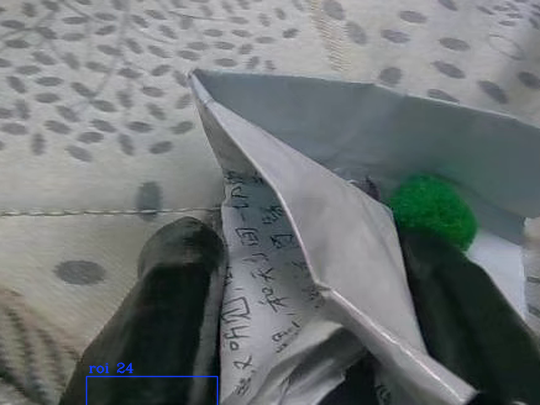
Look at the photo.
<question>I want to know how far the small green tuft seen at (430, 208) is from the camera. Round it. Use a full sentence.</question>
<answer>The small green tuft seen at (430, 208) has a depth from the camera of 4 in.</answer>
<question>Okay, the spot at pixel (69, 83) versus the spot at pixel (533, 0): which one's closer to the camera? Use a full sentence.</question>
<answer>Of the two, the spot at pixel (69, 83) and the spot at pixel (533, 0), the one nearest the camera is the spot at pixel (69, 83).</answer>
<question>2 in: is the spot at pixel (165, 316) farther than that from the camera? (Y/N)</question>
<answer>Y</answer>
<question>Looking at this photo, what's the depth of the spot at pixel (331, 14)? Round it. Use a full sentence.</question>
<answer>Measured from the camera, the spot at pixel (331, 14) is 5 in away.</answer>
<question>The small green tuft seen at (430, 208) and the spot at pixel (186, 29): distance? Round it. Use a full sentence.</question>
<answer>From the small green tuft seen at (430, 208) to the spot at pixel (186, 29) it is 3 in.</answer>
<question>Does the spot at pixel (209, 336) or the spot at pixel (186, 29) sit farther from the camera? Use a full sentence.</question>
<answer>In terms of distance to the camera, between the spot at pixel (209, 336) and the spot at pixel (186, 29) the larger belongs to the spot at pixel (186, 29).</answer>
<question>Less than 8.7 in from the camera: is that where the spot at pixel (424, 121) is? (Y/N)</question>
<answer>Y</answer>
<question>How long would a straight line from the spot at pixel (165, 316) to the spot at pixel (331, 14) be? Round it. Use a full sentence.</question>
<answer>The distance of the spot at pixel (165, 316) from the spot at pixel (331, 14) is about 4 in.</answer>
